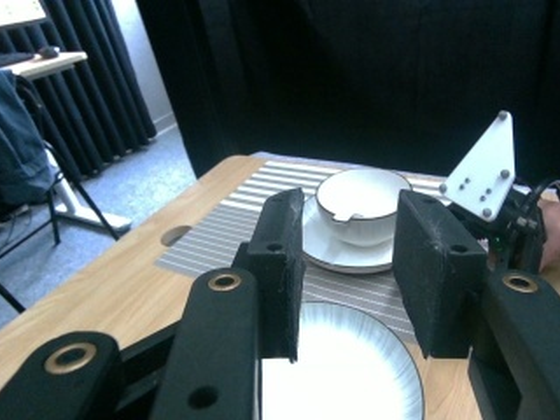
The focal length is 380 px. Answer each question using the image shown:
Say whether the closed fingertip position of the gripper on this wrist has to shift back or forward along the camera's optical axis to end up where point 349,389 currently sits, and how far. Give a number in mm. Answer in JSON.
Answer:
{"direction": "forward", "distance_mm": 206}

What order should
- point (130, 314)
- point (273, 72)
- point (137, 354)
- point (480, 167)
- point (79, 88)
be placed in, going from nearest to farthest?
point (137, 354) < point (480, 167) < point (130, 314) < point (273, 72) < point (79, 88)

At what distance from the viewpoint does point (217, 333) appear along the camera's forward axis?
5.9cm

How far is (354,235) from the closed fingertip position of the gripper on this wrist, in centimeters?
31.9

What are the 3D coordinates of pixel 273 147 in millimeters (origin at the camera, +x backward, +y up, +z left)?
(-1767, 286, 23)

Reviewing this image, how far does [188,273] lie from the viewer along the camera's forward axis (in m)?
0.494

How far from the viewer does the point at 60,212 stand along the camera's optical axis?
1.952m

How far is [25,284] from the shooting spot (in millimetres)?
1599

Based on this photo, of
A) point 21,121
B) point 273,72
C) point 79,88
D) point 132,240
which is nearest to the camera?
point 132,240

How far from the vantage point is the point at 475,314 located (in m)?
0.071

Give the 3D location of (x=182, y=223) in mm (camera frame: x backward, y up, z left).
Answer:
(-595, -20, 146)

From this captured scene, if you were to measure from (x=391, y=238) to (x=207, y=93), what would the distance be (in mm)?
1261

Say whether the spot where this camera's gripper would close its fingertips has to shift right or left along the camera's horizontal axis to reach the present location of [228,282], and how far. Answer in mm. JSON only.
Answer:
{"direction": "left", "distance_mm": 30}

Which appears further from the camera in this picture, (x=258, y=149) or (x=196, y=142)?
(x=258, y=149)

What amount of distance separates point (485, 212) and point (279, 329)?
249 mm

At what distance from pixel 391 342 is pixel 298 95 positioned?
53.58 inches

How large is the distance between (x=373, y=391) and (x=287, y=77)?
55.10 inches

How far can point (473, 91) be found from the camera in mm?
1186

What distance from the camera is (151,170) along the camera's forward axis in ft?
7.531

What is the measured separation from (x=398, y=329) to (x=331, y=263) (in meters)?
0.098

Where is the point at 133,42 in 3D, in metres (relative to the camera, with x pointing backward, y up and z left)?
(-2.471, 1.049, 0.909)

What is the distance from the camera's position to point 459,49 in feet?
3.756

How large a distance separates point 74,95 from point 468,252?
2.483 m

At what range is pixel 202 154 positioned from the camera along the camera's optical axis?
1.676 meters

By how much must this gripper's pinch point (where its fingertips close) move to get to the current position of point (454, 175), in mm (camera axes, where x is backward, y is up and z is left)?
(-193, 30, -124)

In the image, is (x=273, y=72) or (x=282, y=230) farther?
(x=273, y=72)

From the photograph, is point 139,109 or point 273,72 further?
point 139,109
